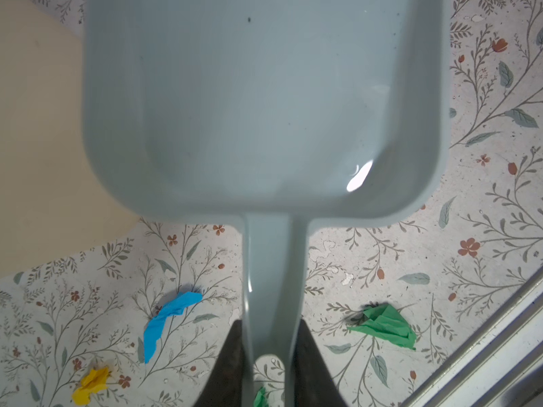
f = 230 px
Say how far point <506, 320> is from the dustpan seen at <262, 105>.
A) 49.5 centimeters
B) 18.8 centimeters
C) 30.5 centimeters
C
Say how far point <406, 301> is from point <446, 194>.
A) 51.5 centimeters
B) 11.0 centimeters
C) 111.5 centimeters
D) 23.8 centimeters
B
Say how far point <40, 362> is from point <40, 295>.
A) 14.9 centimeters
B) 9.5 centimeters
B
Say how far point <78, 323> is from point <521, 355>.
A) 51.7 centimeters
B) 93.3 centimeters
A
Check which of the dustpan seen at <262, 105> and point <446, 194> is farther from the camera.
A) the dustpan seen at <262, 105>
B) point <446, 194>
B
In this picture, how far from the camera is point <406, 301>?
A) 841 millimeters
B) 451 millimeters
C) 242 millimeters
C
